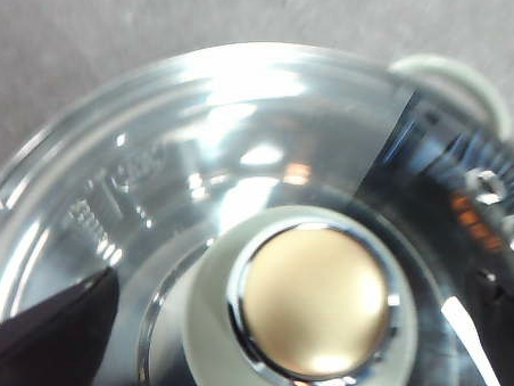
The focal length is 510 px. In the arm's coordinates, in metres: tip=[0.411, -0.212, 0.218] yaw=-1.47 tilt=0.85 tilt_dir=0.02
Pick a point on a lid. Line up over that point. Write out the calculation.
Lid: at (242, 177)
Spot straight below the gripper: (290, 287)
Offset right in the image ≈ -0.017 m
Offset up in the image ≈ 0.084 m
Image right, in the arm's axes = (cos(yaw), sin(yaw)) = (cos(-1.47), sin(-1.47)) = (0.101, -0.995)
Image up, in the arm's axes = (-sin(yaw), cos(yaw)) = (0.995, 0.101)
Move = offset right × image right + offset up × image up = -0.017 × (0.101, -0.995) + 0.084 × (0.995, 0.101) = (0.082, 0.025) m
Goal = tip + move = (0.411, -0.212) + (0.082, 0.025) = (0.493, -0.187) m
Length of the move = √(0.082² + 0.025²) = 0.086 m
Lined up before the move (within 0.02 m)? 0.086 ≥ 0.02, so no
